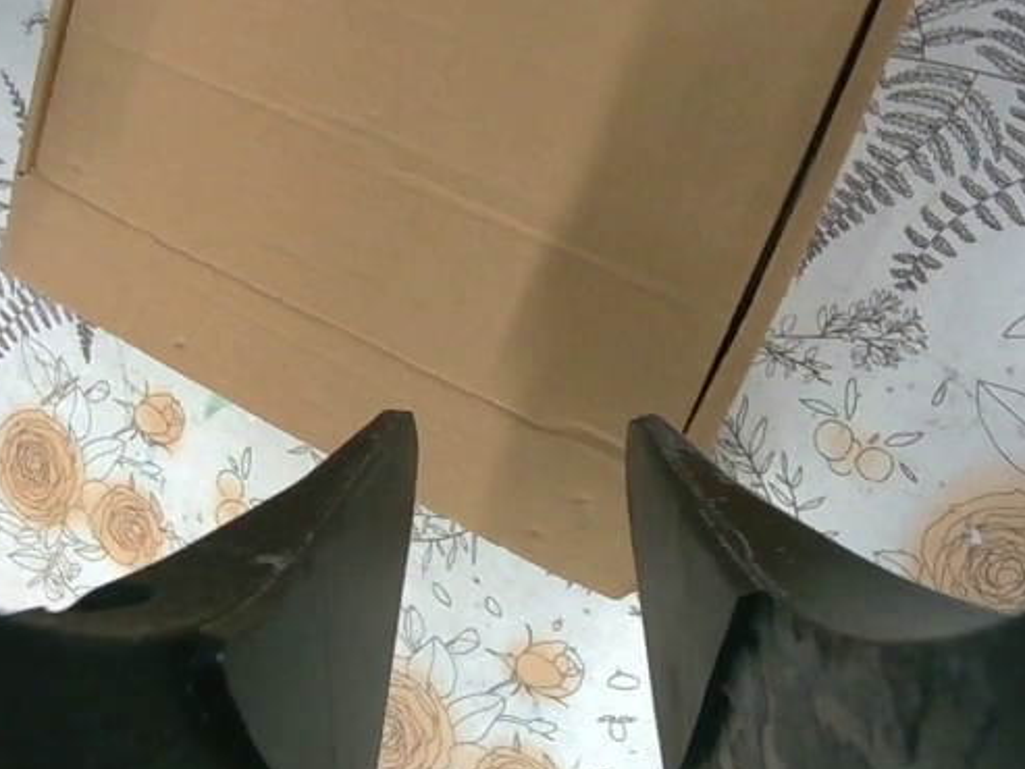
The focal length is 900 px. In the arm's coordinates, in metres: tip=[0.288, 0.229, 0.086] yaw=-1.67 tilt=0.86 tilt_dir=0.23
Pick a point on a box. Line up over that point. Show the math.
Box: pixel (462, 52)
Going straight down, the gripper lands at: (601, 391)
Gap right in the image ≈ -0.032 m
Gap up in the image ≈ 0.074 m
Image right, in the arm's axes = (cos(yaw), sin(yaw)) = (cos(-1.67), sin(-1.67)) = (-0.099, -0.995)
Image up, in the arm's axes = (-sin(yaw), cos(yaw)) = (0.995, -0.099)
Move = gap right * image right + gap up * image up = -0.032 * (-0.099, -0.995) + 0.074 * (0.995, -0.099) = (0.077, 0.025) m
New position = tip + move = (0.288, 0.229) + (0.077, 0.025) = (0.365, 0.254) m
Distance to move = sqrt(0.077^2 + 0.025^2) = 0.081 m
Lined up before moving (within 0.02 m)? 0.081 >= 0.02, so no
